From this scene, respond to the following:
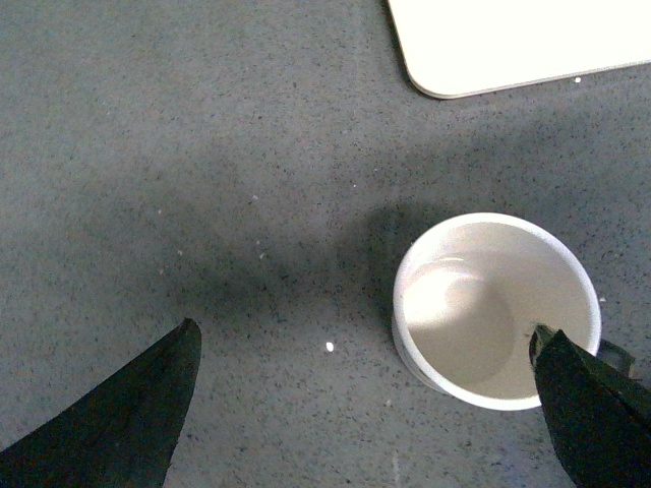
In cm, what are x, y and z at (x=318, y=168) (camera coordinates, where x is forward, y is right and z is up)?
(30.5, -0.5, 6.1)

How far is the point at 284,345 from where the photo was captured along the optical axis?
26.4 centimetres

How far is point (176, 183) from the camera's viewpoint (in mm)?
311

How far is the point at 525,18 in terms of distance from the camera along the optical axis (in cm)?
34.3

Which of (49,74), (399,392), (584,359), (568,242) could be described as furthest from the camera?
(49,74)

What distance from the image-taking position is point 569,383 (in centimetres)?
8.6

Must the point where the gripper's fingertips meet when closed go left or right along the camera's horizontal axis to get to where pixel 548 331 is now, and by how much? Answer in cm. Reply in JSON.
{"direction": "right", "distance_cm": 4.4}

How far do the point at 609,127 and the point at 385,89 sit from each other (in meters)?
0.171

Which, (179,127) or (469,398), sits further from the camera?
(179,127)

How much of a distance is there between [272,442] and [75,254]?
19.7 cm

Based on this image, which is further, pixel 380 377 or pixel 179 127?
pixel 179 127

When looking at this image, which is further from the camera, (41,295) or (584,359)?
(41,295)

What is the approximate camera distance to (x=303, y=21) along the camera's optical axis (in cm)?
36.4

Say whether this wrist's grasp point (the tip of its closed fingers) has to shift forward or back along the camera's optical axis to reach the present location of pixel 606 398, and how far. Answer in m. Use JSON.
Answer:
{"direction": "back", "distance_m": 0.026}

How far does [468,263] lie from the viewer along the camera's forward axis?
0.259 metres

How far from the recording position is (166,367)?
82 mm

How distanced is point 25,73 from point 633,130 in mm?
515

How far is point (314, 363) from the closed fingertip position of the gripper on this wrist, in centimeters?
16.6

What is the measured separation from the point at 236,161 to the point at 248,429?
0.192m

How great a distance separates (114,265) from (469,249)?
243 mm

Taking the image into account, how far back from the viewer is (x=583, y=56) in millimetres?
321

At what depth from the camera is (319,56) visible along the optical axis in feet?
1.137

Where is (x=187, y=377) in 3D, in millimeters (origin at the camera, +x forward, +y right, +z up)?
(93, -32, -29)

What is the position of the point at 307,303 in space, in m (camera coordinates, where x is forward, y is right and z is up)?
(0.271, -0.012, -0.036)

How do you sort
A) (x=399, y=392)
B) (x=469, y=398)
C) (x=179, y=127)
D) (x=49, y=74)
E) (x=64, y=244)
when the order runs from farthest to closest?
(x=49, y=74) > (x=179, y=127) > (x=64, y=244) > (x=399, y=392) > (x=469, y=398)

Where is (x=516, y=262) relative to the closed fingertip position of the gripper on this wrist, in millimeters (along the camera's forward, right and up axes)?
(132, 101, 14)
